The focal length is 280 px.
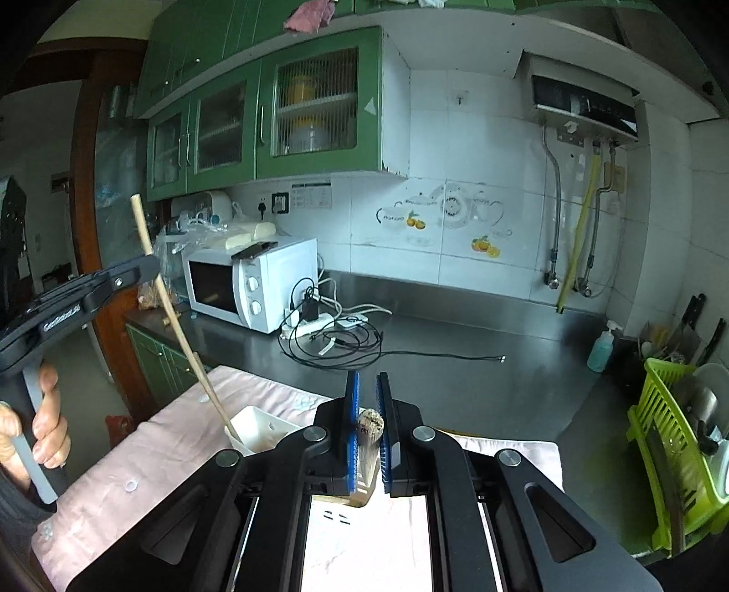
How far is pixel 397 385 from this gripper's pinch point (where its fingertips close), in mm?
537

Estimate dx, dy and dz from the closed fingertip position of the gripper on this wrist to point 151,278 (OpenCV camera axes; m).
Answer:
(-0.156, -0.060, 0.032)

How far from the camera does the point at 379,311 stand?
3.356ft

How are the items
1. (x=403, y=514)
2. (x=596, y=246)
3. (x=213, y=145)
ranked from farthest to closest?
(x=213, y=145)
(x=596, y=246)
(x=403, y=514)

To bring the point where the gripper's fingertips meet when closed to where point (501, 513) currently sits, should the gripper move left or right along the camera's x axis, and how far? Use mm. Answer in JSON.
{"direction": "right", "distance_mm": 34}

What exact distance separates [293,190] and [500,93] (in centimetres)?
84.6

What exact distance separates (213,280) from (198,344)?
0.723 ft

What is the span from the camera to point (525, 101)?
1.945 feet

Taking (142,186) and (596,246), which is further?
(142,186)

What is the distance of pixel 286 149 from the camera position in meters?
0.708

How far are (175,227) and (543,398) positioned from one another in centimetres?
152.7

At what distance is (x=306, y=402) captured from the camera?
0.556 m

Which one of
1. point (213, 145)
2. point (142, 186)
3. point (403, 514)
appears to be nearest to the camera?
point (403, 514)

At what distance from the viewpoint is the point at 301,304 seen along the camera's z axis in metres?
0.843

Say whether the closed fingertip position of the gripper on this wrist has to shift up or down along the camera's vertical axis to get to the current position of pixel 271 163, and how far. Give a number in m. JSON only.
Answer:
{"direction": "up", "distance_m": 0.436}

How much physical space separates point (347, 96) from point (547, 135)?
0.622m

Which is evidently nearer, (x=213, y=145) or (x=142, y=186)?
(x=213, y=145)

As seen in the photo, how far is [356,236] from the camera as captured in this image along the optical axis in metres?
0.995

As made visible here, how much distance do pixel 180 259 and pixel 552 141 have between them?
4.960ft

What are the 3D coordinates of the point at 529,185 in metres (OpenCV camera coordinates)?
(0.524, -0.393, 0.708)

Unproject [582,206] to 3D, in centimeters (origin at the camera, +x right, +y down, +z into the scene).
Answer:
(66.8, -31.3, 61.7)

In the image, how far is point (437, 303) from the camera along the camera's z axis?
95.7 centimetres

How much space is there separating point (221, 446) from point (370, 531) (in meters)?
0.299

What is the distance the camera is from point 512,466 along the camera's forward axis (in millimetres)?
60

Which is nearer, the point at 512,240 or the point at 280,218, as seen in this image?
the point at 512,240

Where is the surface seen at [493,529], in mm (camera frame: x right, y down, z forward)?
(35, 59, 52)

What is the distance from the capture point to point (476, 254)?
86.6 cm
